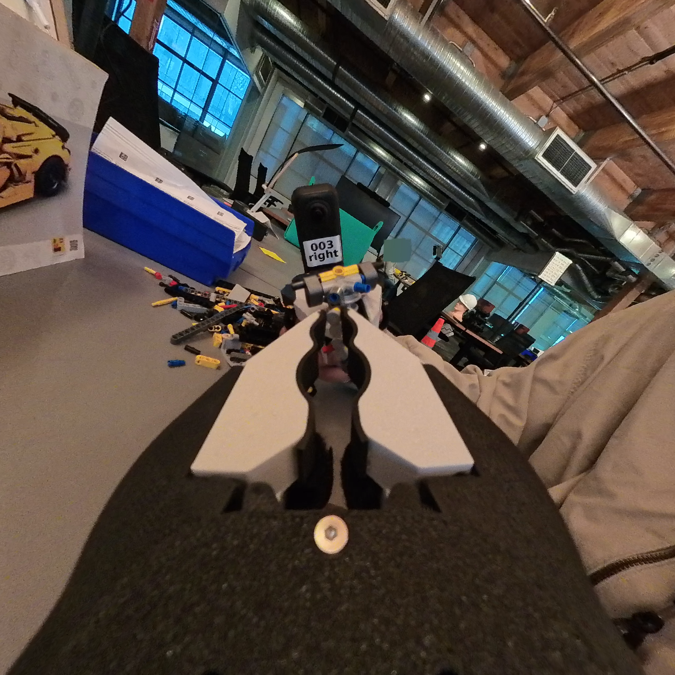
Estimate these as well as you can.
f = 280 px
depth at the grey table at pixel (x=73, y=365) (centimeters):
21.5
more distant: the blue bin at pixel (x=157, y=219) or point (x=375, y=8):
point (x=375, y=8)
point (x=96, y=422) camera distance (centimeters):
19.0
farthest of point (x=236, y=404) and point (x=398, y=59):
point (x=398, y=59)
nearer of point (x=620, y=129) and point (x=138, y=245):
point (x=138, y=245)
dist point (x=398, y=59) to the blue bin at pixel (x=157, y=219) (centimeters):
390.1
